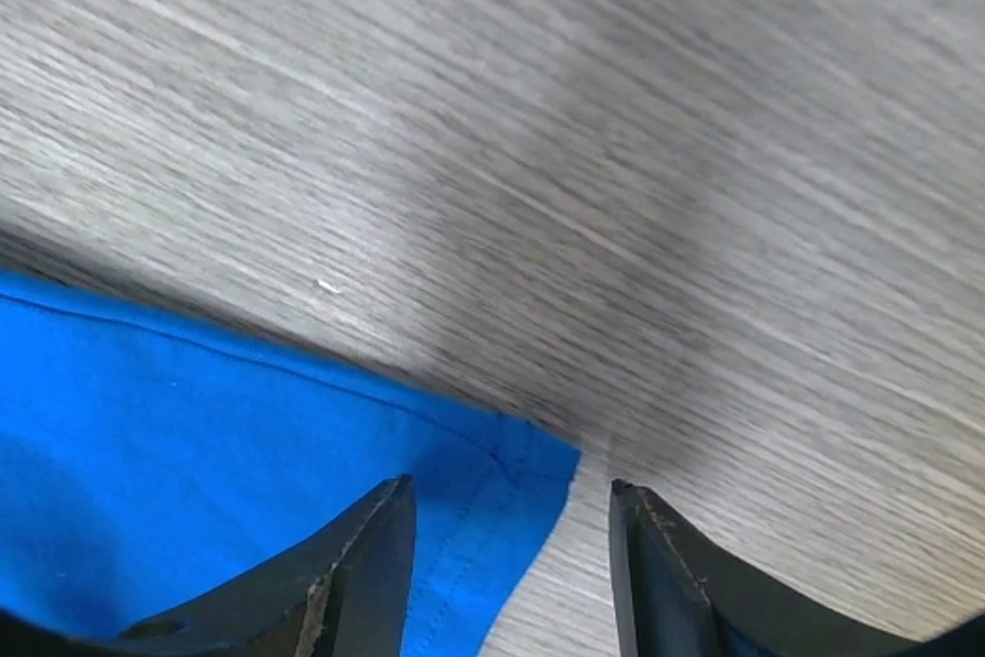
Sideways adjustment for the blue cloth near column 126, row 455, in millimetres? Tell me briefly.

Just about 82 millimetres left.

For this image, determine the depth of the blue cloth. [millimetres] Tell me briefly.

Maybe 154 millimetres.

